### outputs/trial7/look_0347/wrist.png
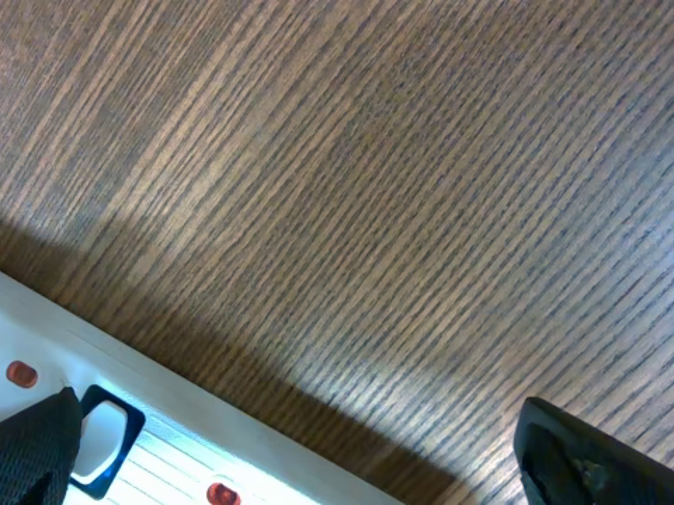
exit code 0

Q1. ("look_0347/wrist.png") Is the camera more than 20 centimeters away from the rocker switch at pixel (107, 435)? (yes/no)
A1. No

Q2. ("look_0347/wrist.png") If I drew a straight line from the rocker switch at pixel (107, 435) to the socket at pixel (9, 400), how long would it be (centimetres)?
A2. 2.6 centimeters

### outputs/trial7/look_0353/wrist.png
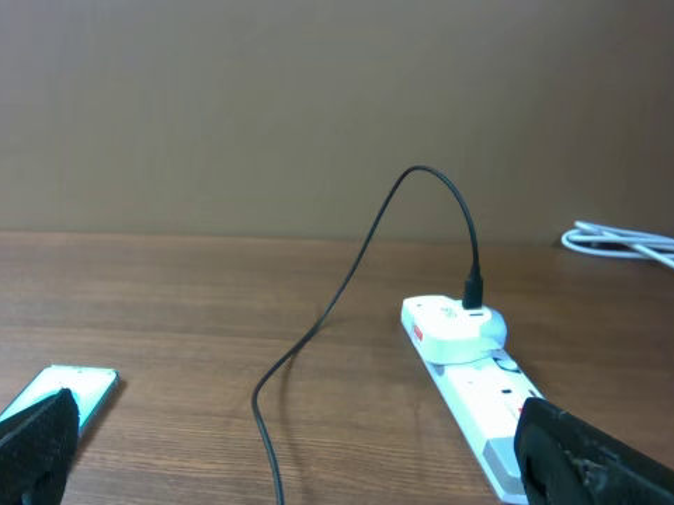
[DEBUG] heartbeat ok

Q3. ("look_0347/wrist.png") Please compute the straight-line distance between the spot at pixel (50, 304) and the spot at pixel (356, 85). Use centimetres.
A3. 9.9 centimeters

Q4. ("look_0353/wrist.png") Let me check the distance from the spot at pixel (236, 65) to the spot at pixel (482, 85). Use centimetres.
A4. 29.9 centimeters

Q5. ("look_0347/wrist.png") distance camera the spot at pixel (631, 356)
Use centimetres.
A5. 10.5 centimeters

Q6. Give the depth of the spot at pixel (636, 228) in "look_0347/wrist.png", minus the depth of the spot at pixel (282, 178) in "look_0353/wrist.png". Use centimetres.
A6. -50.9 centimeters

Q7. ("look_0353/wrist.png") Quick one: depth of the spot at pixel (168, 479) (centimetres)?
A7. 28.6 centimeters

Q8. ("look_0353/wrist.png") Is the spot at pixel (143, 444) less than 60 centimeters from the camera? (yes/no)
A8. Yes

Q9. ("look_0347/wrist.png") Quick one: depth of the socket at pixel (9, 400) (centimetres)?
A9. 9.9 centimeters

